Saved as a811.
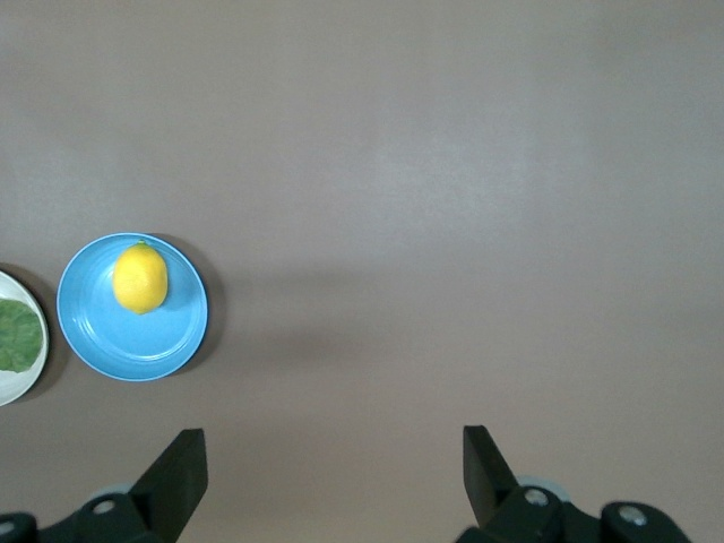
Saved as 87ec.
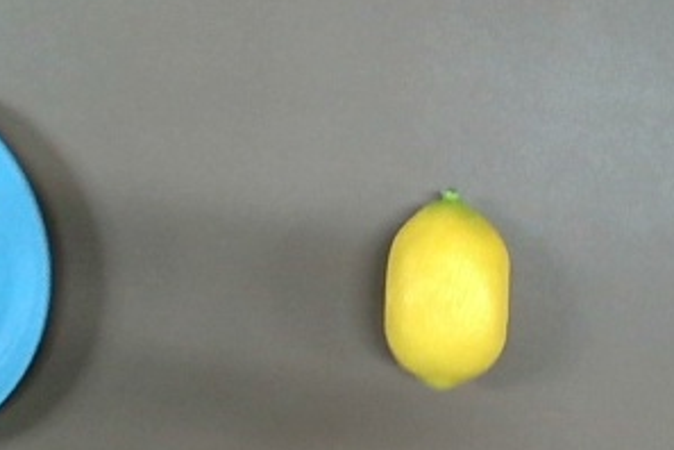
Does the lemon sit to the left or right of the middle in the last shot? Right.
